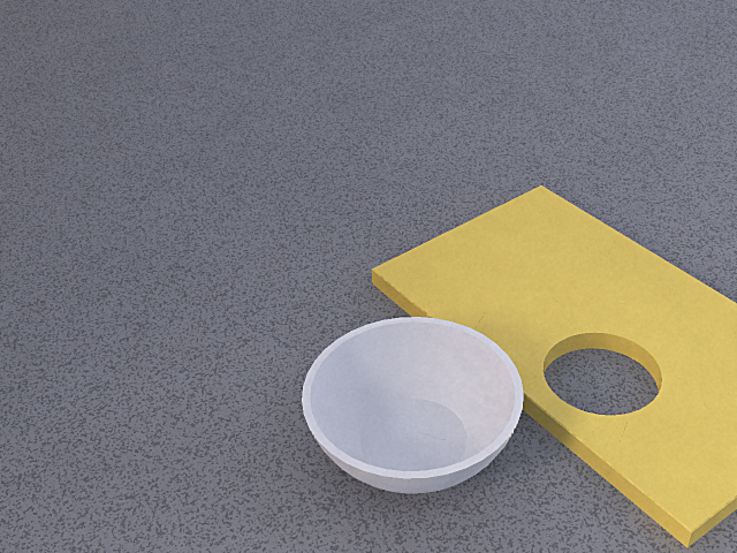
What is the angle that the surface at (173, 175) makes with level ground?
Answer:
0°
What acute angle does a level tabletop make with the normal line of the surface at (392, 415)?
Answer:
90°
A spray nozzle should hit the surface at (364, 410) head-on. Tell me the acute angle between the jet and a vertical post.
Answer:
33°
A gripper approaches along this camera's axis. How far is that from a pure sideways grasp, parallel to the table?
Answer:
39°
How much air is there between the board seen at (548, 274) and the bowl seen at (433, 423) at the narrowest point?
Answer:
1.2 centimeters
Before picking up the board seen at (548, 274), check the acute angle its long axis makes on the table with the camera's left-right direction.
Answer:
54°
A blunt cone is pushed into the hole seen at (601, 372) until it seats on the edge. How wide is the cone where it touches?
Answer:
4.6 centimeters
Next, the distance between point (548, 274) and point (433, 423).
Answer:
9.8 centimeters
